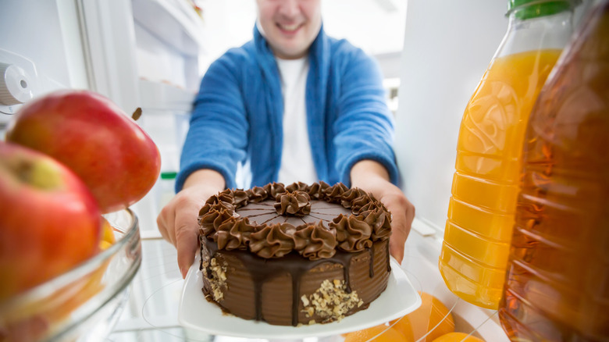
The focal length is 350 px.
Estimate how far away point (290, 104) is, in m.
0.805
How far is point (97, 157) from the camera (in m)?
0.236
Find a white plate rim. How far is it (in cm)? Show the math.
Location: (293, 332)
Edge pixels: (178, 315), (419, 304)
Size in pixels = √((419 - 178)² + (315 - 304)²) = 241 px
Actual size ≈ 21.9 cm
Depth = focal length × actual size / size in pixels = 350 × 21.9 / 241 = 31.8 cm
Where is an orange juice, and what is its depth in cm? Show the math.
Location: (491, 176)
Edge pixels: (463, 297), (517, 54)
Size in pixels = √((517 - 463)² + (297 - 54)²) = 249 px
Actual size ≈ 22.3 cm
Depth = focal length × actual size / size in pixels = 350 × 22.3 / 249 = 31.3 cm
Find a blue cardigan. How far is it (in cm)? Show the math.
Location: (260, 113)
Edge pixels: (190, 122), (386, 107)
Size in pixels = √((386 - 190)² + (122 - 107)²) = 197 px
Actual size ≈ 42.3 cm
Depth = focal length × actual size / size in pixels = 350 × 42.3 / 197 = 75.2 cm
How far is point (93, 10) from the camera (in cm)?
50.9
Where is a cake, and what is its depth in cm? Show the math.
Location: (293, 252)
Edge pixels: (201, 254), (387, 251)
Size in pixels = √((387 - 201)² + (254 - 251)²) = 186 px
Actual size ≈ 17.8 cm
Depth = focal length × actual size / size in pixels = 350 × 17.8 / 186 = 33.5 cm
